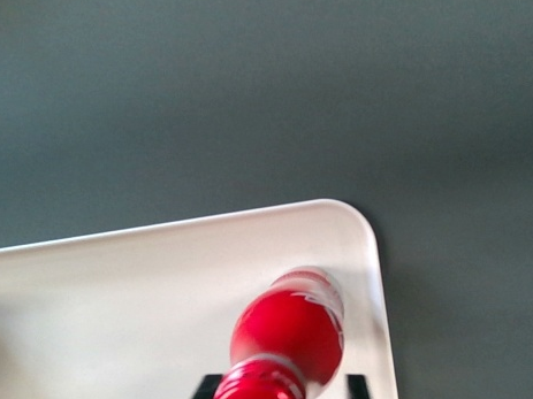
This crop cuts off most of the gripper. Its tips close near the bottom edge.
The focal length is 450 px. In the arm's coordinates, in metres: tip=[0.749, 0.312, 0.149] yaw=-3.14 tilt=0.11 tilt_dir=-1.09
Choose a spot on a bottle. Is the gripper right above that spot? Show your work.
Bottle: at (286, 337)
Spot straight below the gripper: (278, 397)
Gap right in the image ≈ 0.002 m
Gap up in the image ≈ 0.019 m
Image right, in the arm's axes = (cos(yaw), sin(yaw)) = (cos(-3.14), sin(-3.14)) = (-1.000, -0.002)
Image up, in the arm's axes = (-sin(yaw), cos(yaw)) = (0.002, -1.000)
Move = gap right × image right + gap up × image up = 0.002 × (-1.000, -0.002) + 0.019 × (0.002, -1.000) = (-0.002, -0.019) m
New position = tip + move = (0.749, 0.312) + (-0.002, -0.019) = (0.747, 0.293) m
Length of the move = √((-0.002)² + (-0.019)²) = 0.019 m
Lined up (within 0.02 m)? 0.019 < 0.02, so yes
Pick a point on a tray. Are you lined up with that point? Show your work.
Tray: at (106, 314)
Spot straight below the gripper: (278, 397)
Gap right in the image ≈ -0.144 m
Gap up in the image ≈ 0.002 m
Image right, in the arm's axes = (cos(yaw), sin(yaw)) = (cos(-3.14), sin(-3.14)) = (-1.000, -0.002)
Image up, in the arm's axes = (-sin(yaw), cos(yaw)) = (0.002, -1.000)
Move = gap right × image right + gap up × image up = -0.144 × (-1.000, -0.002) + 0.002 × (0.002, -1.000) = (0.144, -0.002) m
New position = tip + move = (0.749, 0.312) + (0.144, -0.002) = (0.893, 0.310) m
Length of the move = √(0.144² + (-0.002)²) = 0.144 m
Lined up (within 0.02 m)? 0.144 ≥ 0.02, so no
